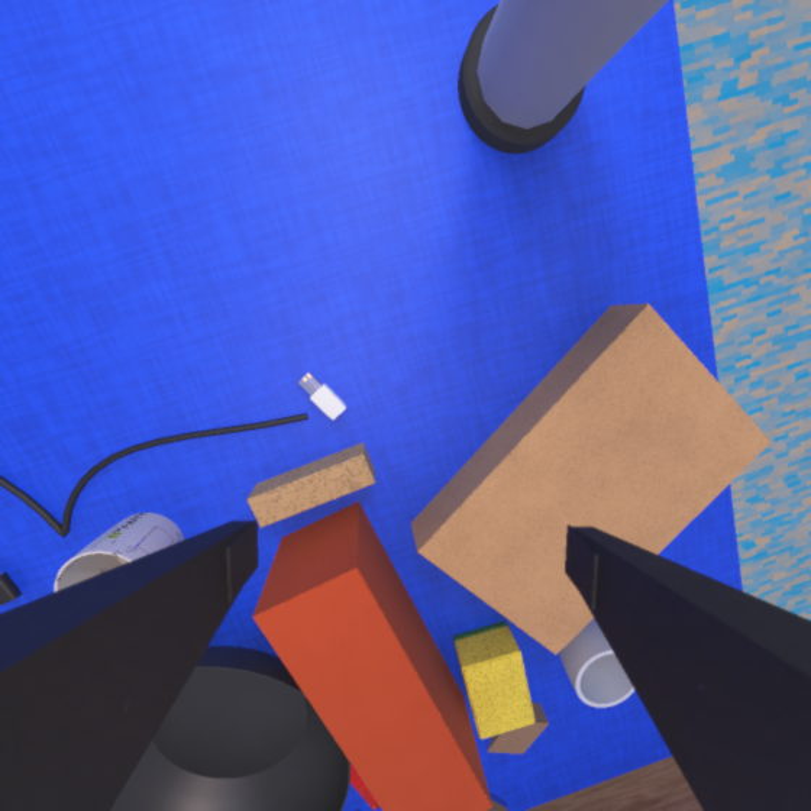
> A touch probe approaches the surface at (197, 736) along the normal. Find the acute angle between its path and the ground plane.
90°
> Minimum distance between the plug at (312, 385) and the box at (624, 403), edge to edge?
11.4cm
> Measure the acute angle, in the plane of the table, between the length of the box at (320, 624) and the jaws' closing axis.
65°
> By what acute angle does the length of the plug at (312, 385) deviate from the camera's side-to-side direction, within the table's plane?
48°
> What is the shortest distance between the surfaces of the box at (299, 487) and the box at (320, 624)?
2.3cm
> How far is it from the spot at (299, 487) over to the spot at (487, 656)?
23.4cm
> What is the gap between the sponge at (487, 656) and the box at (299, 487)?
19.4cm
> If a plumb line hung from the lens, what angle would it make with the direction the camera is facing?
14°
